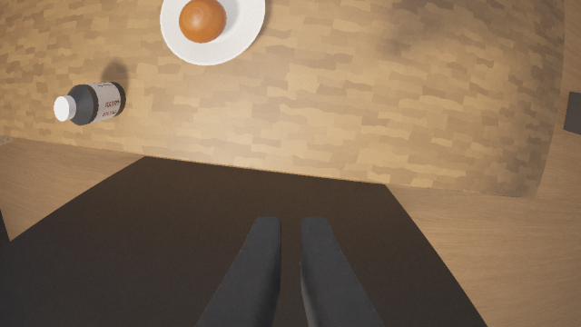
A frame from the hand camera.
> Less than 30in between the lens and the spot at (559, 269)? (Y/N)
N
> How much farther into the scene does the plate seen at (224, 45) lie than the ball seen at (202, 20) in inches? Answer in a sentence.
Measured from the camera, the plate seen at (224, 45) sits behind the ball seen at (202, 20) by 2.3in.
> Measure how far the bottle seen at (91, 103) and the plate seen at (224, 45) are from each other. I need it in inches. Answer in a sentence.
The actual distance between the bottle seen at (91, 103) and the plate seen at (224, 45) is close to 7.4in.
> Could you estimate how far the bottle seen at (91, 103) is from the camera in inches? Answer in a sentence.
The distance from the camera to the bottle seen at (91, 103) is 11.1in.
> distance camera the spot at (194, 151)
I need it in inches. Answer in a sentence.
The camera sees the spot at (194, 151) at a depth of 15.0in.
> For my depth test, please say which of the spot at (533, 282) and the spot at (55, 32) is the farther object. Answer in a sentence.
Of the spot at (533, 282) and the spot at (55, 32), the one farther from the camera is the spot at (533, 282).
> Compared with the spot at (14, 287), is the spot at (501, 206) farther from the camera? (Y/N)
Y
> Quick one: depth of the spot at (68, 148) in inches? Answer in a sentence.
Along the camera's viewing axis, the spot at (68, 148) is 52.0in out.
